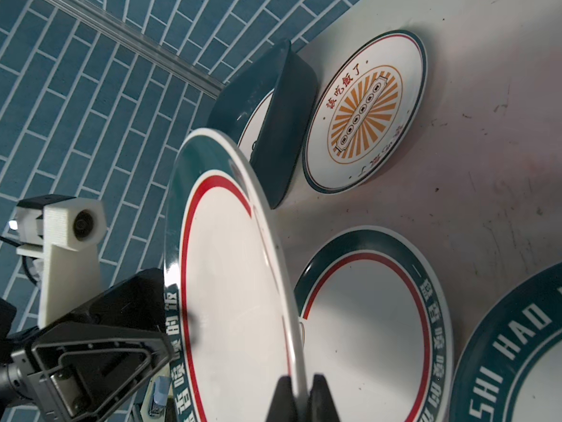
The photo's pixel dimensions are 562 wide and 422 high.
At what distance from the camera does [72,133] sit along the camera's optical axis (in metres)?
0.715

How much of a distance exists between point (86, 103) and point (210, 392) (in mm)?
736

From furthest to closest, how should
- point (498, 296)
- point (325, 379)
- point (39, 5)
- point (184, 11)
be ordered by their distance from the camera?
point (39, 5) > point (184, 11) > point (498, 296) > point (325, 379)

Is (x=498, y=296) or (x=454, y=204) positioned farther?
(x=454, y=204)

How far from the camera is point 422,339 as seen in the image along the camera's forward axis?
0.727ft

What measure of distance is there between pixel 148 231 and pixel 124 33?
1.406 ft

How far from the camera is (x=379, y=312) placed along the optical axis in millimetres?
260

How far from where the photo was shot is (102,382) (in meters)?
0.203

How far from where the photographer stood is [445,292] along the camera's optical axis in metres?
0.222

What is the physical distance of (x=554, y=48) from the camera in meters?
0.210

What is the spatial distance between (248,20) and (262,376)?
62.7 cm

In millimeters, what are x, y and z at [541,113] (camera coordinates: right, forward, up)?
(173, 204, 60)

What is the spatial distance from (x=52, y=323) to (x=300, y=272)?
0.774 feet

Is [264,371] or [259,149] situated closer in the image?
[264,371]

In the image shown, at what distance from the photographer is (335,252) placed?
0.314 metres

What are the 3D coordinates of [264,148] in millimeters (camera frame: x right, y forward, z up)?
(-20, 421, 75)

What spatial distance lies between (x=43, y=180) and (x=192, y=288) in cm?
63.9

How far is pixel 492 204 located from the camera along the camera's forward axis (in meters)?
0.212

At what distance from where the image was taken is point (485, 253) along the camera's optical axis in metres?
0.207

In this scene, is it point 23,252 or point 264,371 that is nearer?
point 264,371

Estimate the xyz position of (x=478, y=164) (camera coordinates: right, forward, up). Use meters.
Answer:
(0.147, 0.230, 0.032)

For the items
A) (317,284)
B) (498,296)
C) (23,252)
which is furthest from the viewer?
(317,284)

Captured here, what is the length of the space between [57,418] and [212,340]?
0.314 feet
